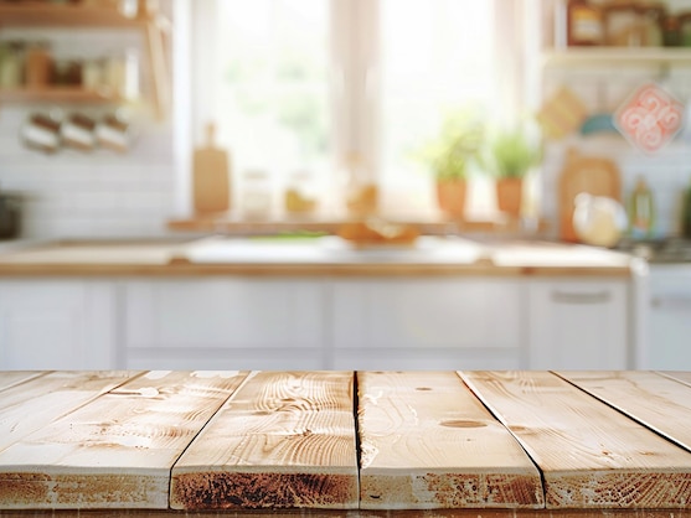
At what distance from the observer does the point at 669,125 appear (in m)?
3.25

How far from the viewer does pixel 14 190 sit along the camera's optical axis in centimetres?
325

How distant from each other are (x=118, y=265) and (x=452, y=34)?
5.87ft

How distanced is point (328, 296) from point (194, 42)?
1556mm

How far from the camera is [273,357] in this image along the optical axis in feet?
7.80

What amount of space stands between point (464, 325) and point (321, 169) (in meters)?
1.31

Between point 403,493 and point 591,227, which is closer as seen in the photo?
point 403,493

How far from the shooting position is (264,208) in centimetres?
328

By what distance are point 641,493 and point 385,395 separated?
0.33 meters

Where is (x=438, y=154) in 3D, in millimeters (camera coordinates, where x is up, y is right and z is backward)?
(424, 377, -3283)

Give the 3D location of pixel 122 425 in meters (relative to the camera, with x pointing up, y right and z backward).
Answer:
(-0.15, -0.21, -0.75)

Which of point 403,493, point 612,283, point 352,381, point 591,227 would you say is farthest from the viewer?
point 591,227

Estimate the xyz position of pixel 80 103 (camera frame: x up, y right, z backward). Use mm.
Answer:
(614, -1047, -3222)

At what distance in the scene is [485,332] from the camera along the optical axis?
7.80 ft

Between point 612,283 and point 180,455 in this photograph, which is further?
point 612,283

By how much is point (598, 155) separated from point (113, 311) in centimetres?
201

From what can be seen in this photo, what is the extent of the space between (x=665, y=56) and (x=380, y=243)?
1427 mm

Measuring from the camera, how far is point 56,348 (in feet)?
7.91

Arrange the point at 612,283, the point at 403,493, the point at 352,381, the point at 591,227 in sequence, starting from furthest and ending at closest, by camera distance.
the point at 591,227 → the point at 612,283 → the point at 352,381 → the point at 403,493

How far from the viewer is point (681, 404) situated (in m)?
0.85

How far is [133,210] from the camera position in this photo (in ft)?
10.7

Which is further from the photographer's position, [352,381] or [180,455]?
[352,381]

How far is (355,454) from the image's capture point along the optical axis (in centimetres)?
66
